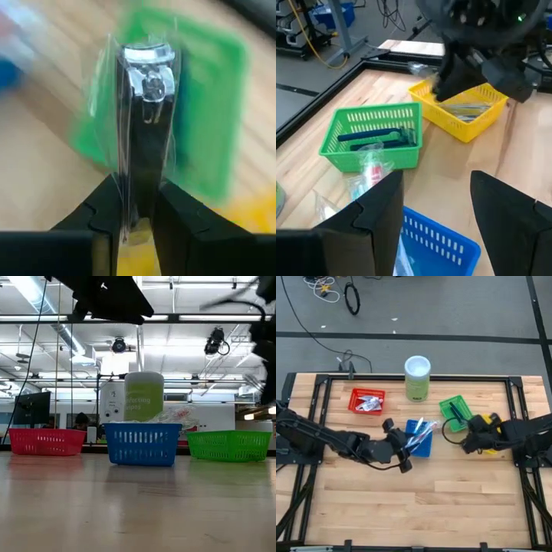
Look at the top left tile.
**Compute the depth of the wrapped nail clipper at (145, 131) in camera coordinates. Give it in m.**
0.067 metres

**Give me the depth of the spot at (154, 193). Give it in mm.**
85 millimetres

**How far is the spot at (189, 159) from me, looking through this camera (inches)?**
9.0 inches

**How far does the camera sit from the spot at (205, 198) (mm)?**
203 millimetres

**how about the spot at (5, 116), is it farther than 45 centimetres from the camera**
No

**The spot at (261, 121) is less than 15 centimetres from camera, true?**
No

